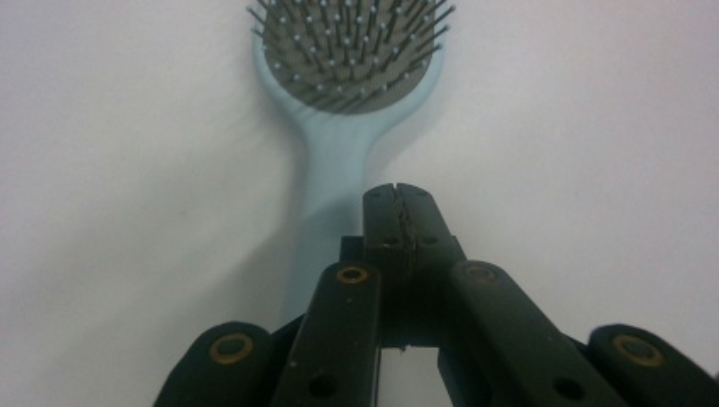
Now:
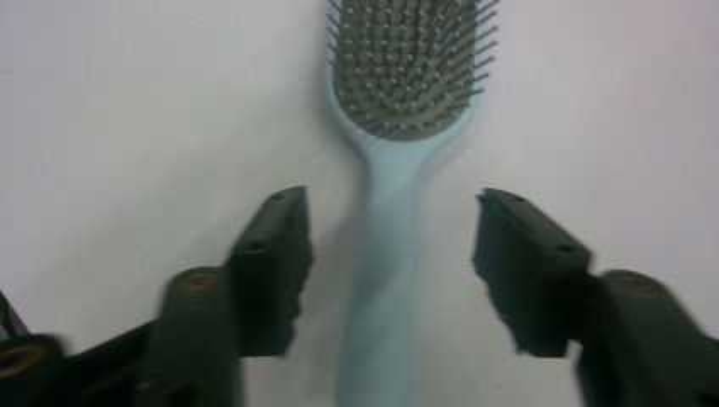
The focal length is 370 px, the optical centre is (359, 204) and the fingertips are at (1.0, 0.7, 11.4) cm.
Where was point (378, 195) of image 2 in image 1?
[318, 181]
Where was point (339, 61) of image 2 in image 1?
[271, 18]
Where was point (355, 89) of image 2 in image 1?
[289, 50]
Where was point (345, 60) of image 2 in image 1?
[277, 16]
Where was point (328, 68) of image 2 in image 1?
[258, 25]
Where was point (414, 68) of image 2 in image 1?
[357, 21]
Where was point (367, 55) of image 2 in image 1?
[301, 6]
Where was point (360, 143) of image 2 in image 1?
[296, 117]
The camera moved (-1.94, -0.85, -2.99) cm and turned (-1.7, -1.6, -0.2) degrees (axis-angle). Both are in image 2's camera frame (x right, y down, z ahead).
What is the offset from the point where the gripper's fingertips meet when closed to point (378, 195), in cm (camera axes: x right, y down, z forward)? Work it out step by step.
Same point in image 1: (318, 181)
Lens distortion: small
With the camera's turn undone = (318, 181) rotated by (1.7, 1.6, 0.2) degrees = (328, 170)
Disparity in x = 328 - 378 = -50 px
Pixels from centre = 328 - 359 = -31 px
Depth = (focal length * move right - pixels from centre * move ahead) / disparity = (370 * (-1.94) - (-31) * (-2.99)) / (-50) = (-717.8 - 92.69) / (-50) = -810.49 / (-50) = 16.2 cm
Right of the camera = (x - centre x) * depth / focal length = (378 - 359) * 16.2 / 370 = 0.8 cm
Down from the camera = (y - centre y) * depth / focal length = (195 - 204) * 16.2 / 370 = -0.4 cm
Offset = (right, down, depth) - fingertips = (0.8, -0.4, 16.2) - (1.0, 0.7, 11.4) = (-0.2, -1.1, 4.8) cm
Between the fingers? no
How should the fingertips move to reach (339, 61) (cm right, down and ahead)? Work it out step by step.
Same point in image 1: (271, 18)
Lens distortion: small
With the camera's turn undone = (271, 18) rotated by (1.7, 1.6, 0.2) degrees = (281, 5)
Disparity in x = 281 - 339 = -58 px
Pixels from centre = 281 - 359 = -78 px
Depth = (focal length * move right - pixels from centre * move ahead) / disparity = (370 * (-1.94) - (-78) * (-2.99)) / (-58) = (-717.8 - 233.22) / (-58) = -951.02 / (-58) = 16.4 cm
Right of the camera = (x - centre x) * depth / focal length = (339 - 359) * 16.4 / 370 = -0.9 cm
Down from the camera = (y - centre y) * depth / focal length = (61 - 204) * 16.4 / 370 = -6.3 cm
Offset = (right, down, depth) - fingertips = (-0.9, -6.3, 16.4) - (1.0, 0.7, 11.4) = (-1.9, -7.0, 5.0) cm
Between the fingers? no
